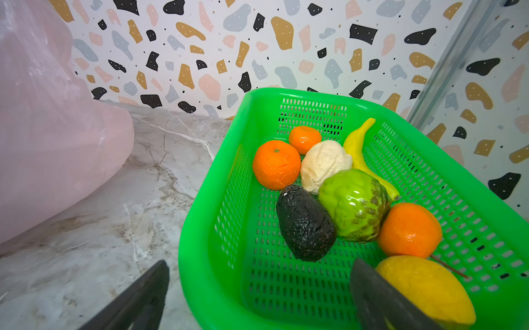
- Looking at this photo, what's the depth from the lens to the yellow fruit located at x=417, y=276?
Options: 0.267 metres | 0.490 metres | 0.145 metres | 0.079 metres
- 0.145 metres
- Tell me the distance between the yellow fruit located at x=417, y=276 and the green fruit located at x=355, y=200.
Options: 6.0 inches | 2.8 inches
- 2.8 inches
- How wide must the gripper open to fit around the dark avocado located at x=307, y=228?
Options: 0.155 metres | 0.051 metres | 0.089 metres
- 0.051 metres
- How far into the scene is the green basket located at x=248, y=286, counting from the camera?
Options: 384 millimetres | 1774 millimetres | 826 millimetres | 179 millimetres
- 179 millimetres
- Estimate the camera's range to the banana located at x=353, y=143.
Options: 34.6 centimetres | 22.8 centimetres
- 34.6 centimetres
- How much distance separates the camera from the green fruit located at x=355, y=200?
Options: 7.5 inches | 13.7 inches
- 7.5 inches
